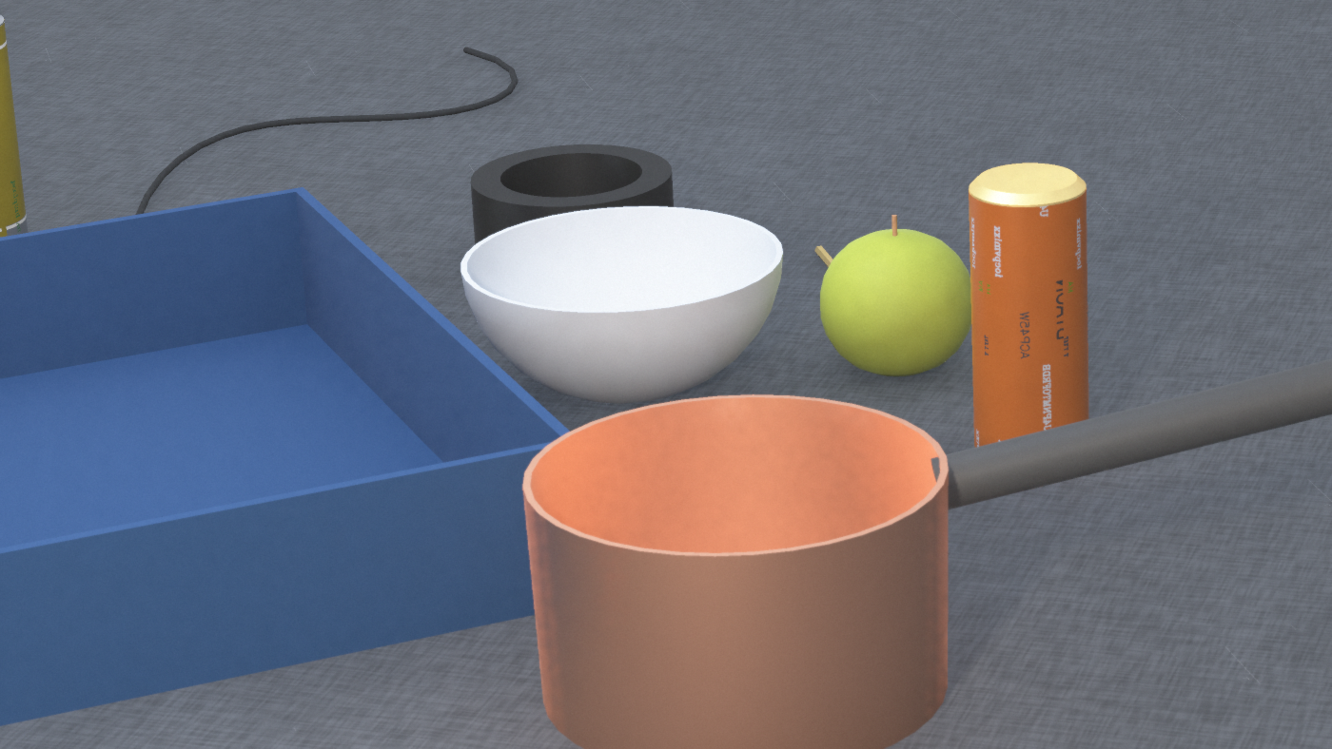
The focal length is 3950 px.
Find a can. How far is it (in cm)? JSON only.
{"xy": [1028, 300], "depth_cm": 177.9}
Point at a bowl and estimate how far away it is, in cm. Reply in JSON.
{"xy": [623, 278], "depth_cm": 200.2}
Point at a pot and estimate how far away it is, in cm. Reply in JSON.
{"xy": [807, 608], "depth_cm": 151.2}
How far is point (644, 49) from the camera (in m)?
2.50
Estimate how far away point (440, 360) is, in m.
1.82
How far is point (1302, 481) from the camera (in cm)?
178.6
